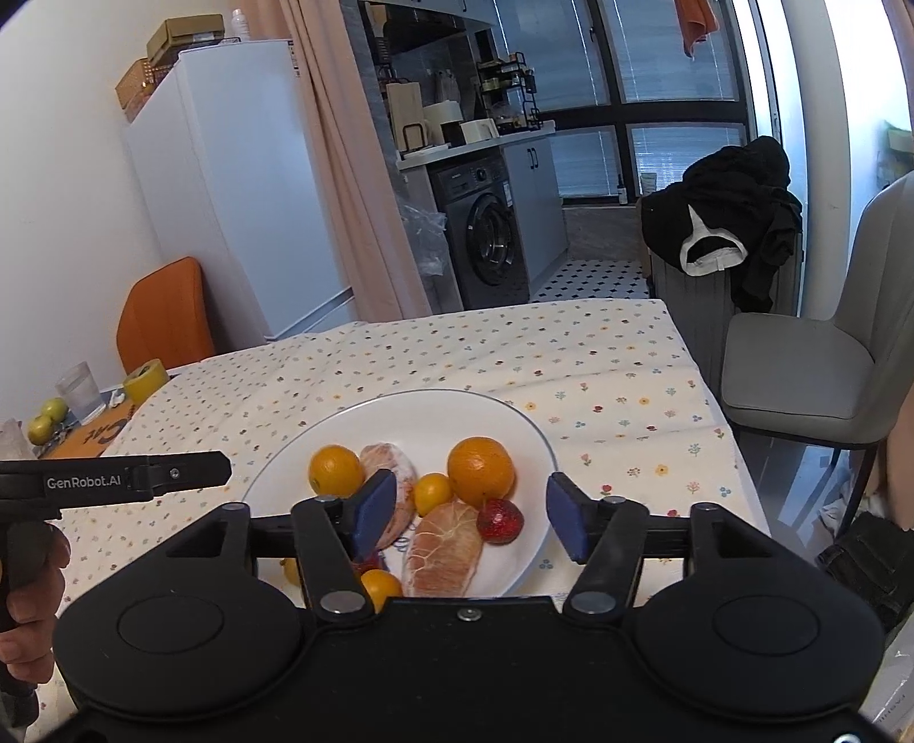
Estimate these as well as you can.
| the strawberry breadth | 26 millimetres |
